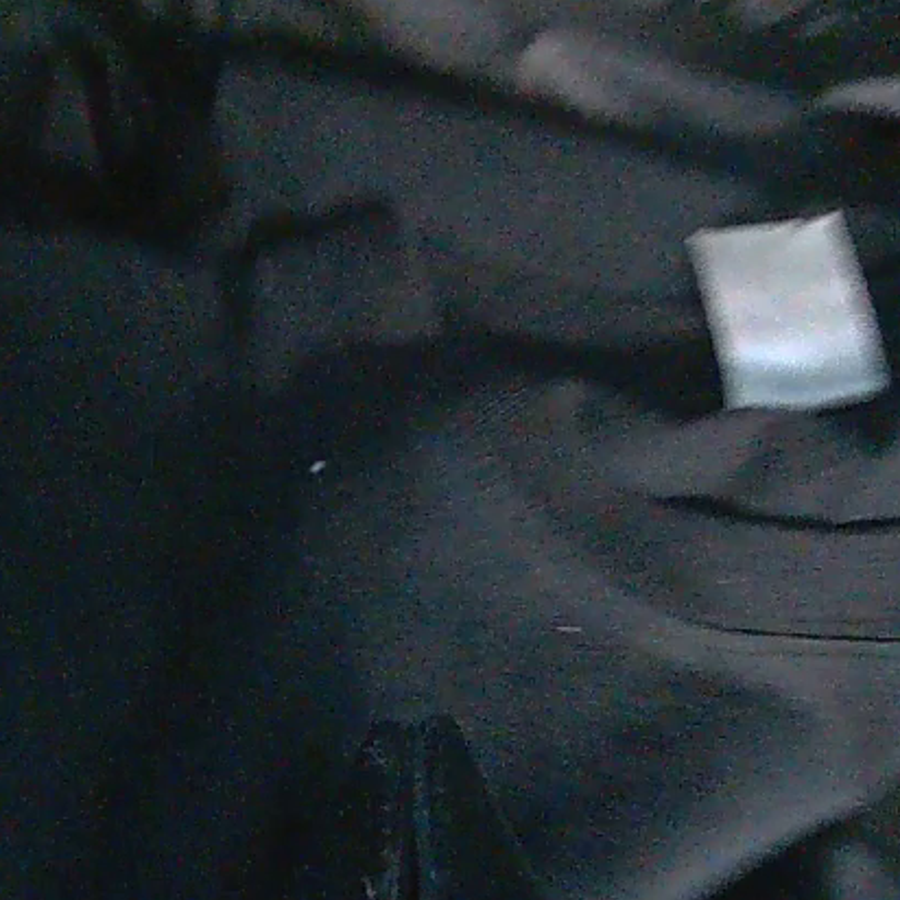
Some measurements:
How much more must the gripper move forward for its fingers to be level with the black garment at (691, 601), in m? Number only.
0.060

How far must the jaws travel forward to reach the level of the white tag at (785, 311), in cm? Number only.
10.8

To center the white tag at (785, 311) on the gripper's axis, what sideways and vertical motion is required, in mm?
right: 80, then up: 21

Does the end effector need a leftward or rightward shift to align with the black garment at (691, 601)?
right

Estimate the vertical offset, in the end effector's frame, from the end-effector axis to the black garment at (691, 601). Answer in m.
down: 0.020

